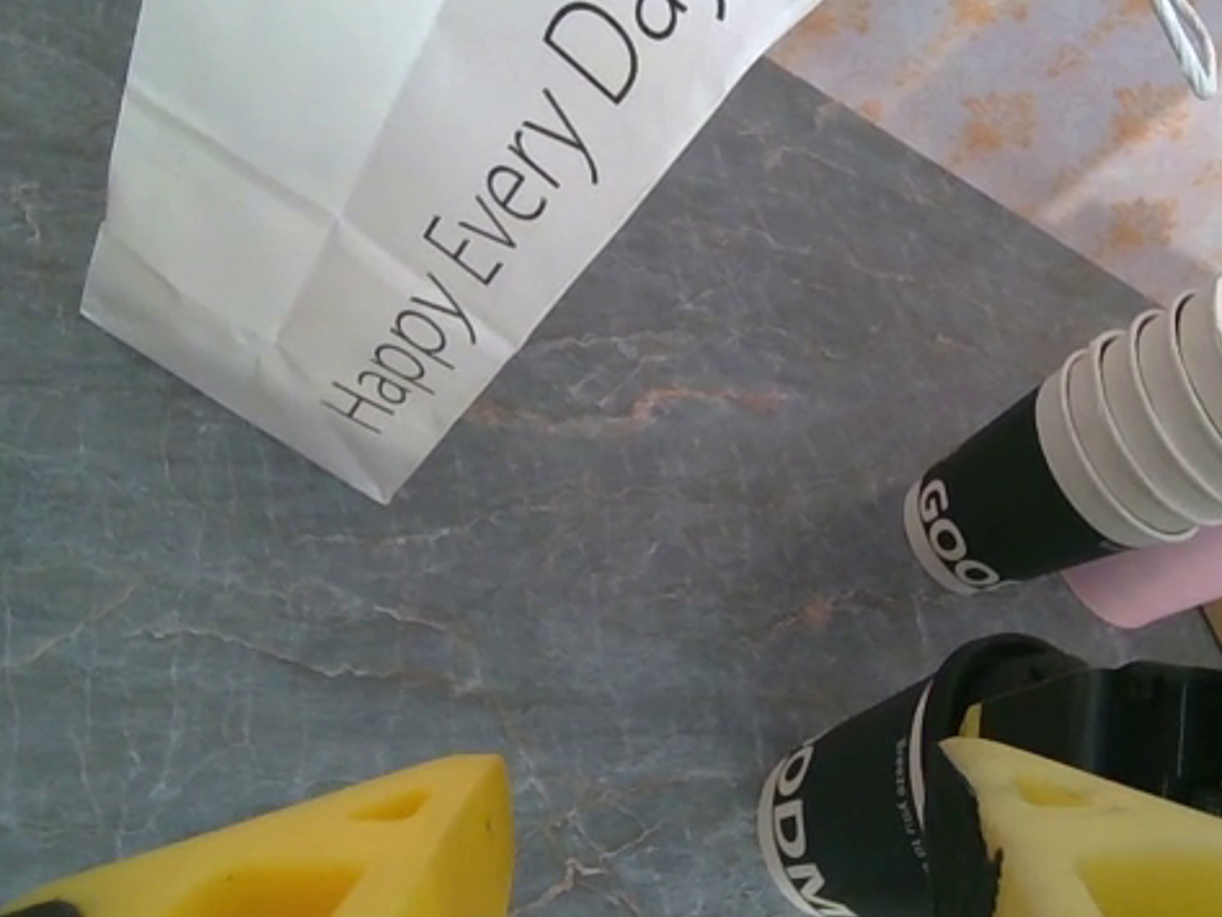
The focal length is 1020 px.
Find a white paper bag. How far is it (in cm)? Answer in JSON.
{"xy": [443, 24], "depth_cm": 20.2}
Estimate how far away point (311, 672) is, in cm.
30.5
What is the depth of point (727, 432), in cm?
44.8
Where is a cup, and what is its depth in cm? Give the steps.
Position in the image: (993, 520)
Edges: (974, 434), (1025, 577)
Size in pixels = √((1025 − 974)² + (577 − 434)²) = 152 px
Actual size ≈ 6.7 cm
Distance from the camera = focal length × actual size / size in pixels = 1020 × 6.7 / 152 = 45.0 cm
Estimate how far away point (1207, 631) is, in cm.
59.6
